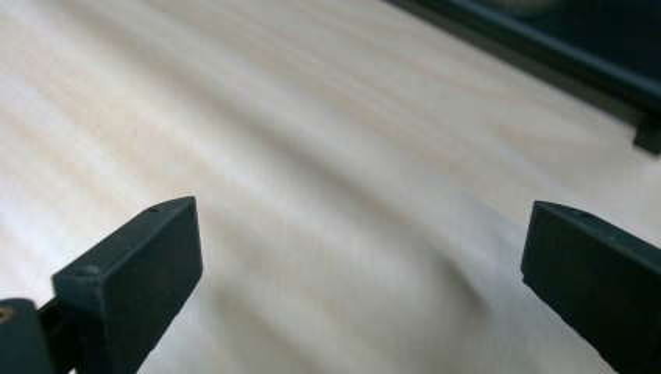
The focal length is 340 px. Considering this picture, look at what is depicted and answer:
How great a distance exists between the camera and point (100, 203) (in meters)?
0.158

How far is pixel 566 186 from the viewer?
0.608 feet

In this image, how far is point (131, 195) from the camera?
0.530 feet

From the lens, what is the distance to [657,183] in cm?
18.9

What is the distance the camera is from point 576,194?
0.184m

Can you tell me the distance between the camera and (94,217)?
15.6 cm
